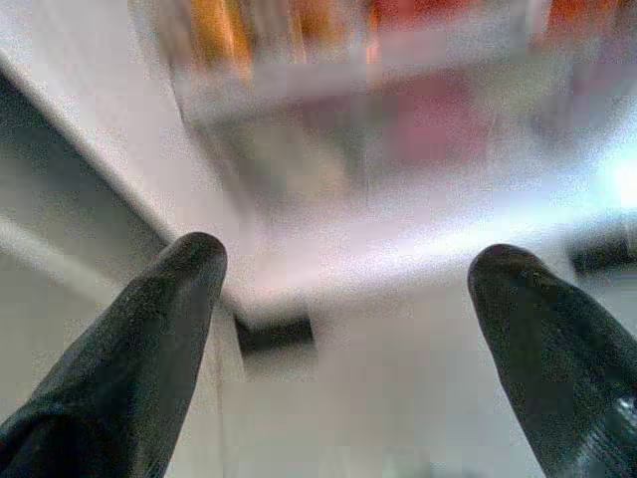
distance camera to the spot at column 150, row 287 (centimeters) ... 7
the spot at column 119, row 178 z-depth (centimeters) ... 21
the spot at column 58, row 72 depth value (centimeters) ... 18
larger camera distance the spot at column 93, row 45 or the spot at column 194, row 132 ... spot at column 194, row 132
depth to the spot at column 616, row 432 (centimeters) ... 6
